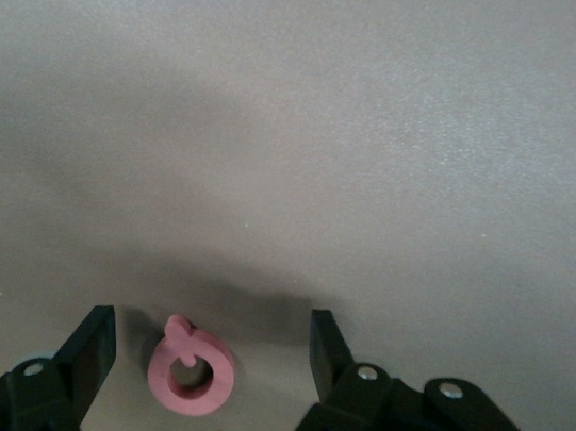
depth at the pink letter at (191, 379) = 0.159 metres
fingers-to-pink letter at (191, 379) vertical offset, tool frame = 0.014 metres down
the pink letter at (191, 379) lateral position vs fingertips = 0.008 metres to the left
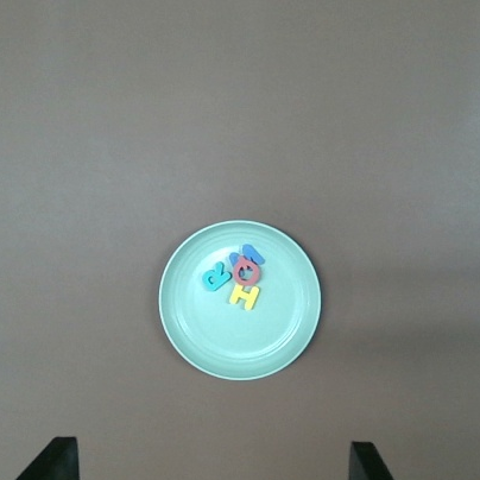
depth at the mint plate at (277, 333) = 0.591 metres
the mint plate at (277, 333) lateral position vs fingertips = 0.053 metres to the right
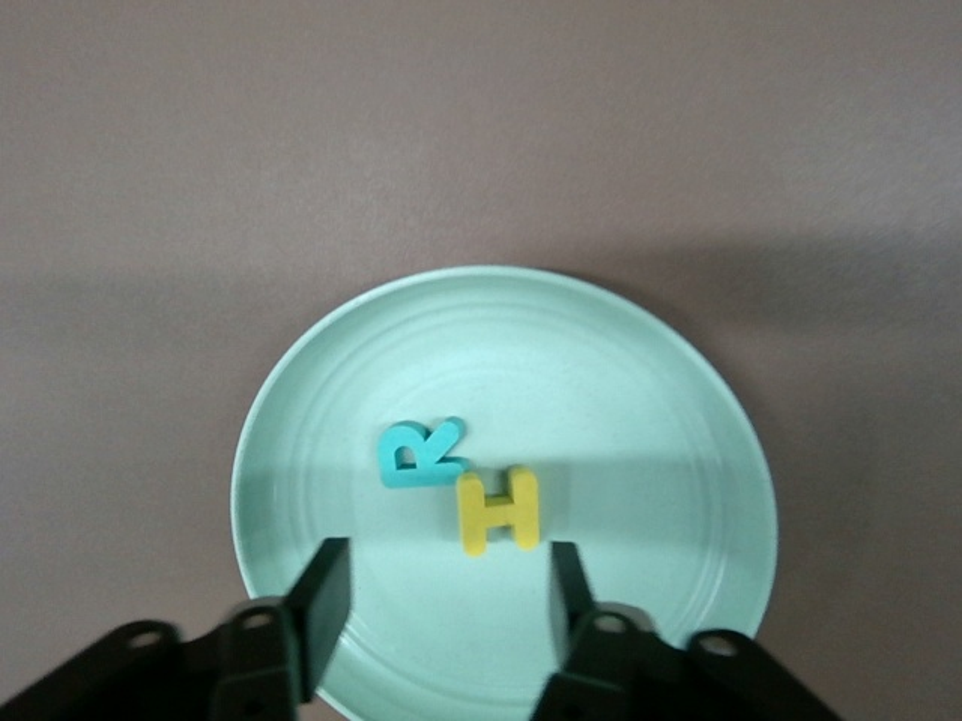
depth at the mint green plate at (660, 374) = 0.203 metres
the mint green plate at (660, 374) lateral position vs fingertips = 0.071 metres to the right
